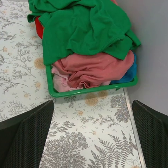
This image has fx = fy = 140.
Of the two, the spot at (155,153) and the basket at (87,90), the farther is the basket at (87,90).
Of the two, the green t-shirt at (83,27) and the spot at (74,136), the farther is the spot at (74,136).
Of the two, the spot at (73,46) and the spot at (24,155), the farther is the spot at (73,46).
Of the two, the spot at (33,136) and the pink t-shirt at (93,69), the farther is the pink t-shirt at (93,69).
The 3D distance between the spot at (33,136) and the spot at (50,21) comes to 29.3 centimeters.
By my estimate, the spot at (51,45) is 33.4 centimeters from the camera.
